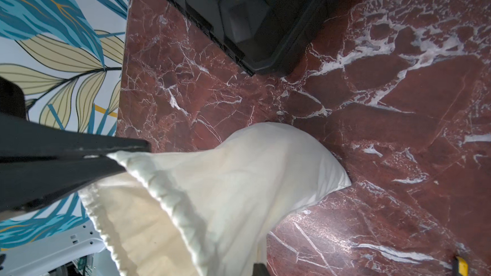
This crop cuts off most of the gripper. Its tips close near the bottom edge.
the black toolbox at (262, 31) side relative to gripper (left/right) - right
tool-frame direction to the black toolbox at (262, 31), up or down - up
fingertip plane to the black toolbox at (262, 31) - 172 millimetres
